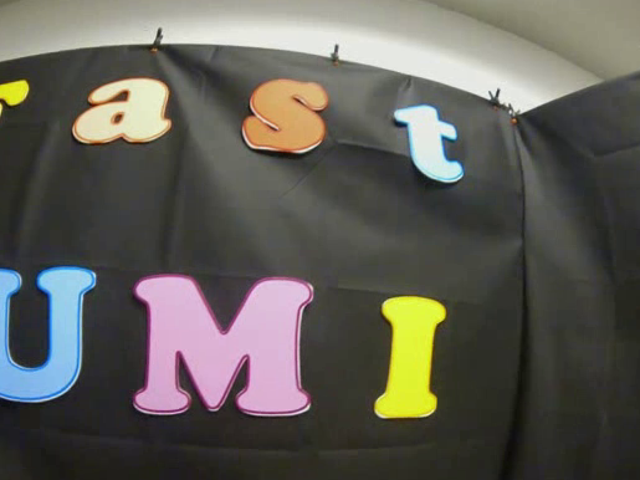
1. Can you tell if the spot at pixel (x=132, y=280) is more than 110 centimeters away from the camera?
No.
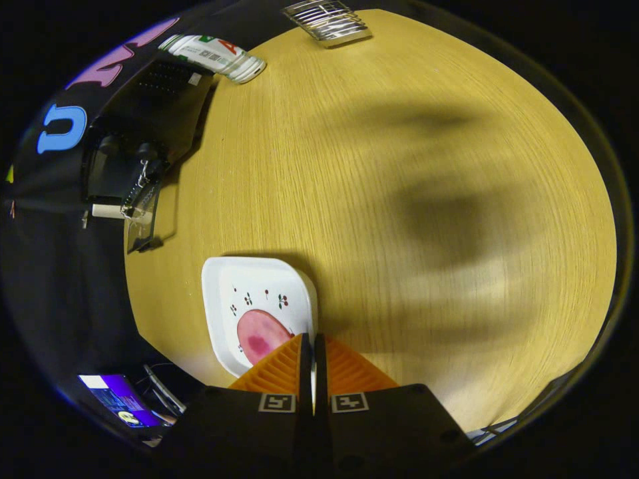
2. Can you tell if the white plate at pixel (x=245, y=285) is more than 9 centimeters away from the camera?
Yes.
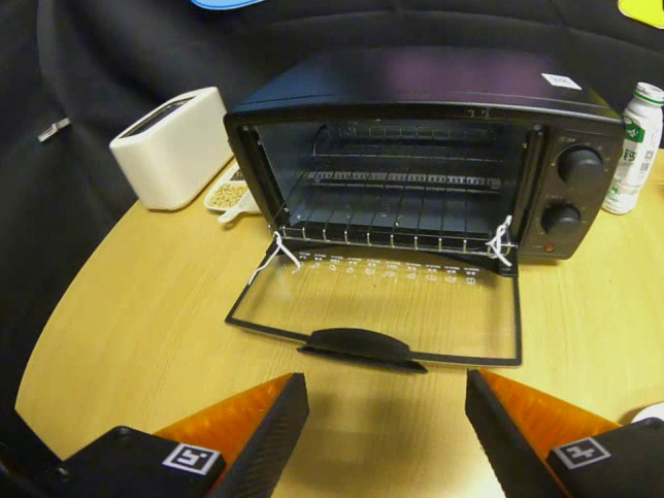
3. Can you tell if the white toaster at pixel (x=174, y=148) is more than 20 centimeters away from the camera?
Yes.
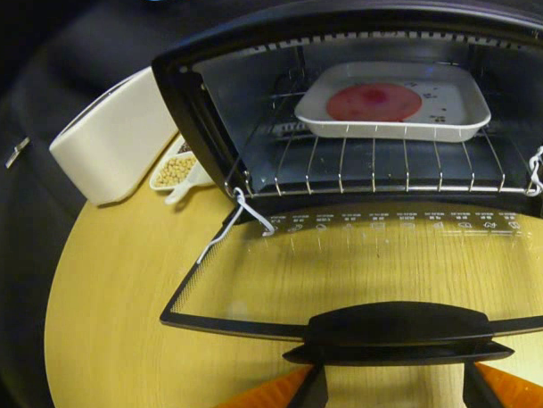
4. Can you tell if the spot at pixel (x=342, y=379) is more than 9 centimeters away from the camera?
Yes.
